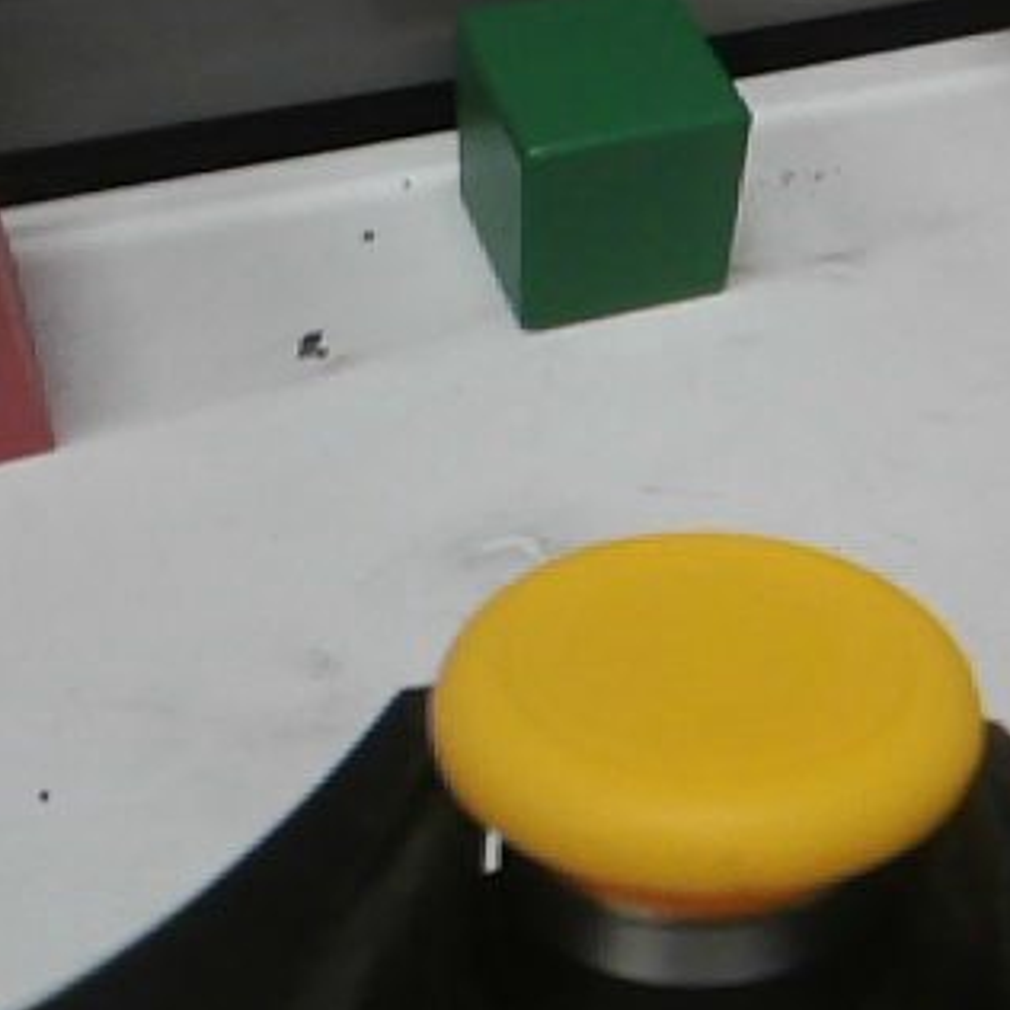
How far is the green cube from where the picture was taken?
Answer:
Approximately 31.2 cm.
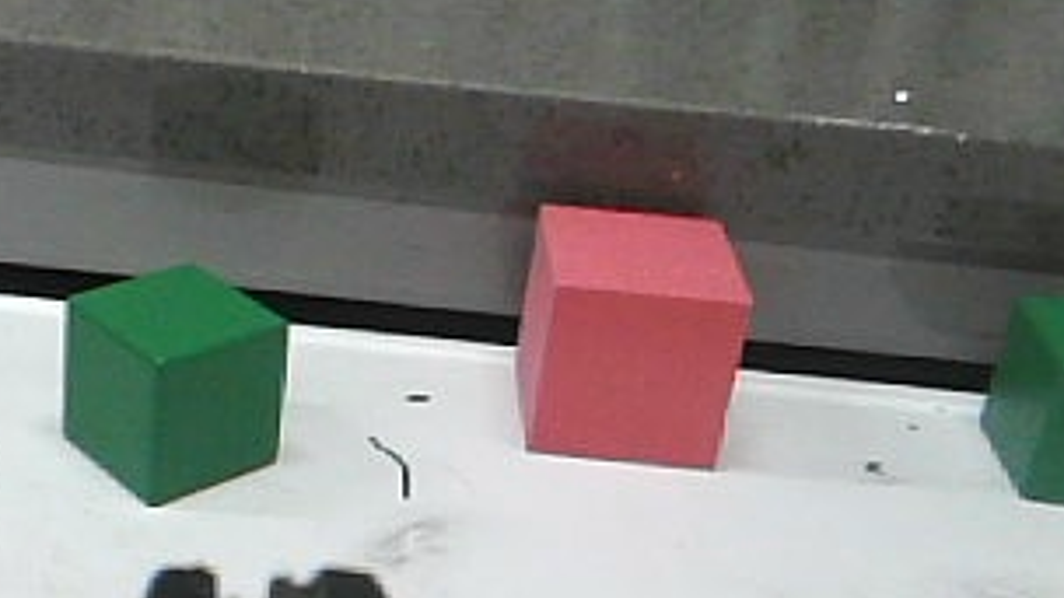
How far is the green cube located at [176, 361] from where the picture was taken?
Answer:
Approximately 47.7 cm.
